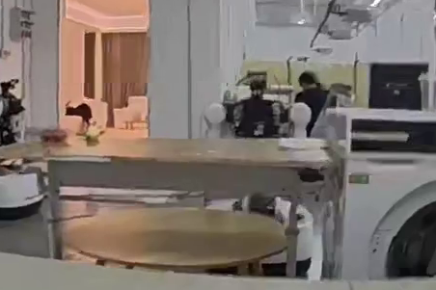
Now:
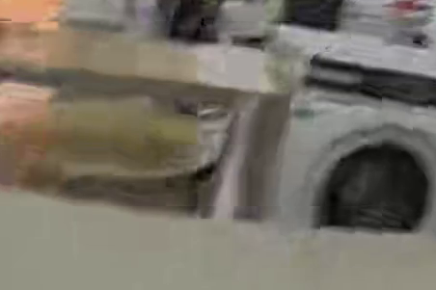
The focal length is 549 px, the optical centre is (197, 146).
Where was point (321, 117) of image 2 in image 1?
[379, 179]
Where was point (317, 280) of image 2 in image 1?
out of view
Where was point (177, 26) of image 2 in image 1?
[245, 129]
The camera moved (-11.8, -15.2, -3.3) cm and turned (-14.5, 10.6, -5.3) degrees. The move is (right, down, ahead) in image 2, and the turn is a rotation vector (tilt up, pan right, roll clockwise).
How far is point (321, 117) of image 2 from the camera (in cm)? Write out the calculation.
Match in image 1: (379, 179)
Lens distortion: too large to triangulate
Estimated depth ≈ 137.5 cm
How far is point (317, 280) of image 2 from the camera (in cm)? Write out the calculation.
Match in image 1: out of view, so can't triangulate
Estimated depth ≈ 85.4 cm
